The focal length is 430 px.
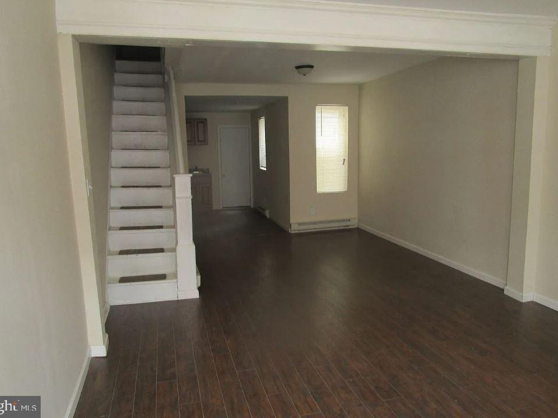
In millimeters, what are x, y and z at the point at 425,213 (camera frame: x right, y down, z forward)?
(1901, 57, 5508)

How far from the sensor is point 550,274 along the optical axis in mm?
3759

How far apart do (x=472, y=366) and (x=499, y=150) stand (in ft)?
7.76

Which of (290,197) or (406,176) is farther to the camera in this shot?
(290,197)

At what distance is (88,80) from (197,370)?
2.89 m

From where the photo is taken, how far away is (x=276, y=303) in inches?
159

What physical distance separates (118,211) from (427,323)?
10.8 ft

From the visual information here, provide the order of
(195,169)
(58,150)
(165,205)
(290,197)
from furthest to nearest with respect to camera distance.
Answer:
(195,169)
(290,197)
(165,205)
(58,150)

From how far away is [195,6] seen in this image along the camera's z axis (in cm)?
281

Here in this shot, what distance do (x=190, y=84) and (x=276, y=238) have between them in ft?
8.96

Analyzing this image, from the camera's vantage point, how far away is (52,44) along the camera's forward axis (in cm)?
253

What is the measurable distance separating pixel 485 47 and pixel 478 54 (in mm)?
68

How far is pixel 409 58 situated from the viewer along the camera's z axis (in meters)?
4.98

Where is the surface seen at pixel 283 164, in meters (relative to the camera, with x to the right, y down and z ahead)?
(0.08, -0.79, 7.43)

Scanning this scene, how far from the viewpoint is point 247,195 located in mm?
10370

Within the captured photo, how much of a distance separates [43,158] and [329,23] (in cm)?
208

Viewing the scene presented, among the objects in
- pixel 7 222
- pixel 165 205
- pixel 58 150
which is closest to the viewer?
pixel 7 222

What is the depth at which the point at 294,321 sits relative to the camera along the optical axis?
3.63 metres

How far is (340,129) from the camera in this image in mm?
7273

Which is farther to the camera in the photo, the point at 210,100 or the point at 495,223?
the point at 210,100

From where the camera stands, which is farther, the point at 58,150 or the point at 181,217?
the point at 181,217

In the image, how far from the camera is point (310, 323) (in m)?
3.58

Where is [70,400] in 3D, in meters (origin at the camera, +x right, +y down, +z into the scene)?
(-1.17, 1.07, 2.40)
